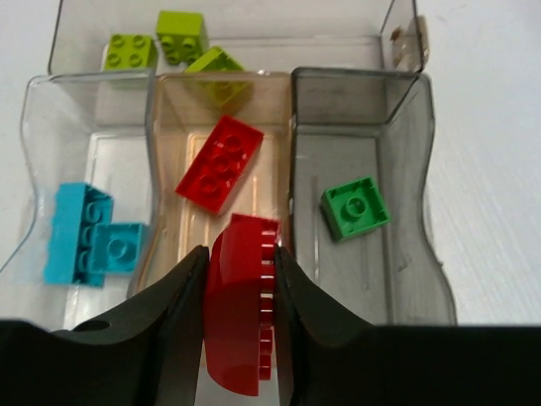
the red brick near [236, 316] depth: 4.8 inches
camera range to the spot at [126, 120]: 11.0 inches
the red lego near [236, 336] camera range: 5.0 inches
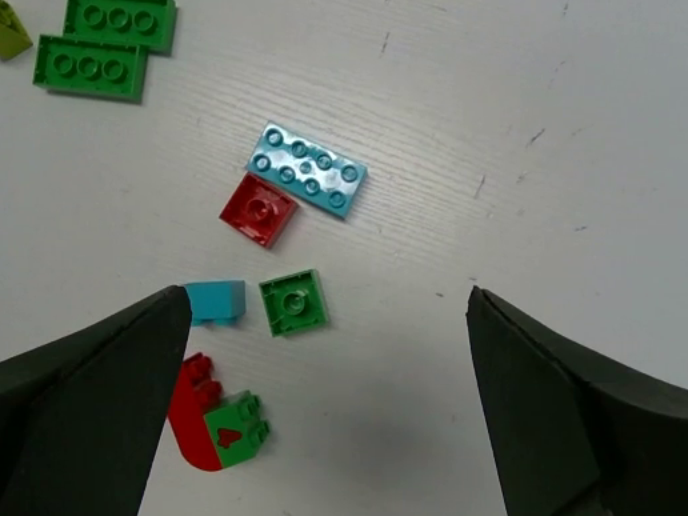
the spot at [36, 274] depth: 12.9 inches
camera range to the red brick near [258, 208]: 11.9 inches
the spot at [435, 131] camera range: 12.2 inches
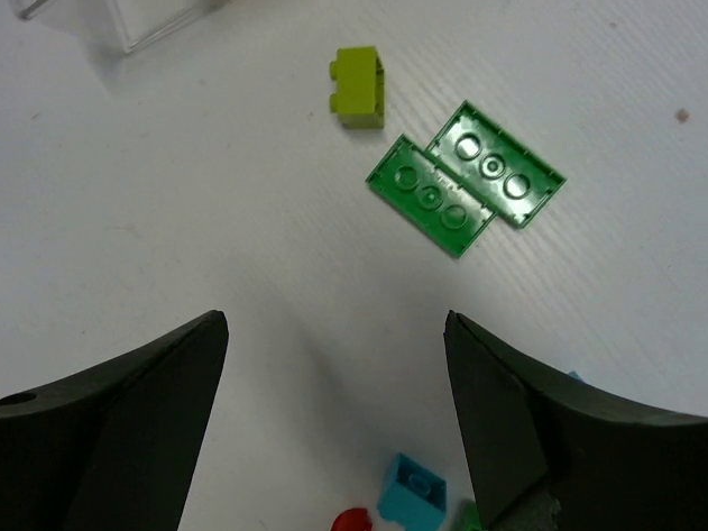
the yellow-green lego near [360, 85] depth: 8.3 inches
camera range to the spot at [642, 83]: 8.4 inches
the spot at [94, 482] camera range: 2.9 inches
